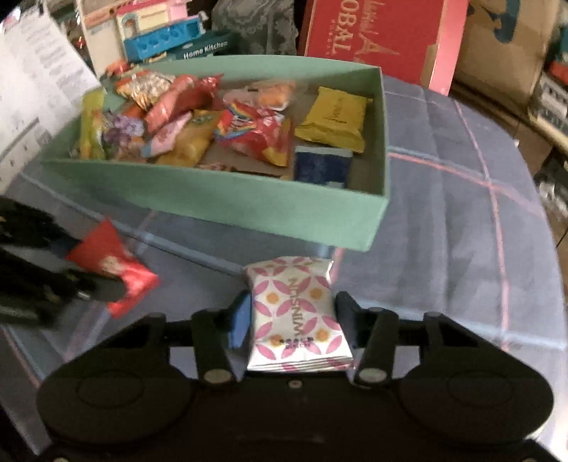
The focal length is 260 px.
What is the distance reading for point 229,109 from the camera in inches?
9.57

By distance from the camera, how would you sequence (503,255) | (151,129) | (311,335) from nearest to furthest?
1. (311,335)
2. (503,255)
3. (151,129)

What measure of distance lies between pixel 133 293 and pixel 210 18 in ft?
4.082

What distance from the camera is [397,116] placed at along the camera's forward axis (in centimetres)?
30.0

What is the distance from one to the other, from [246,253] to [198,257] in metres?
0.037

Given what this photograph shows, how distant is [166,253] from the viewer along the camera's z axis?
19.1 cm

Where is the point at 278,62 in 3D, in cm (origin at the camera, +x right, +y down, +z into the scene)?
(-2.2, -22.8, 29.6)

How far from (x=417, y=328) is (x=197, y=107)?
327mm

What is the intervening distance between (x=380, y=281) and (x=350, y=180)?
96 millimetres

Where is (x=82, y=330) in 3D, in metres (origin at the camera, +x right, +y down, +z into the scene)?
(-0.170, 0.077, 0.149)

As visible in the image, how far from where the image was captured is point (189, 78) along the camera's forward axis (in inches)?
11.77

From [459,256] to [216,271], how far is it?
19.1 cm

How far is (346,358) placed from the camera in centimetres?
11.8

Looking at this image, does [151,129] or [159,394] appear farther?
[151,129]

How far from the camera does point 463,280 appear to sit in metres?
0.172

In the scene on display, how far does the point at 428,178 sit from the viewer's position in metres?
0.232

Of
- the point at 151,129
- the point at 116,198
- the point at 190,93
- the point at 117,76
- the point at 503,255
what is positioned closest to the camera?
the point at 503,255

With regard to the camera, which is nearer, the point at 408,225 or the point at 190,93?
the point at 408,225

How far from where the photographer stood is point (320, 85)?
31.0cm

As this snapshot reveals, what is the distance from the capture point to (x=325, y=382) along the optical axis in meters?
0.054

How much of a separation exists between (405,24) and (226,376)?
1.888ft

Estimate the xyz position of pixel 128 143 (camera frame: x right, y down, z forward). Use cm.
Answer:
(-18.9, -10.4, 24.4)

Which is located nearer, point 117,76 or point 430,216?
point 430,216
